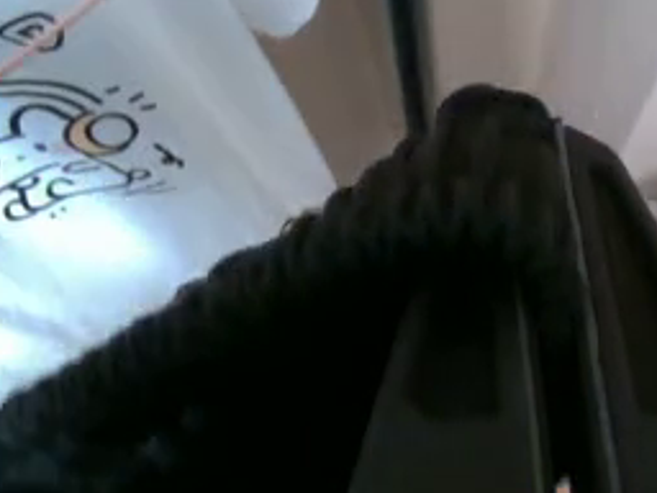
What's the depth to the surface at (232, 68)? about 25.8 inches
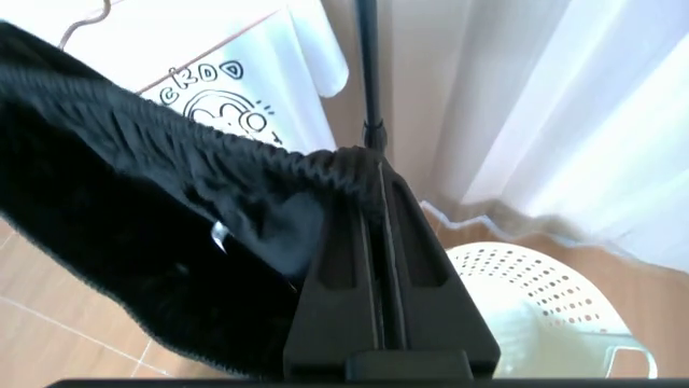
What's the depth to the surface at (668, 310)? about 41.7 inches
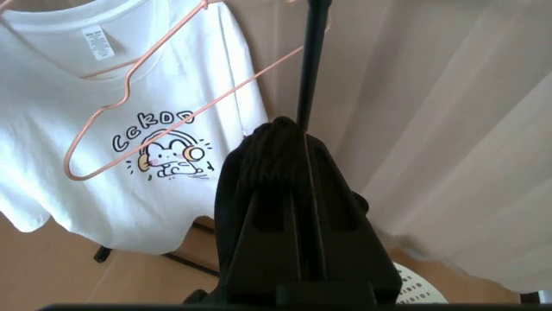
What's the depth to the surface at (204, 240)? about 49.4 inches
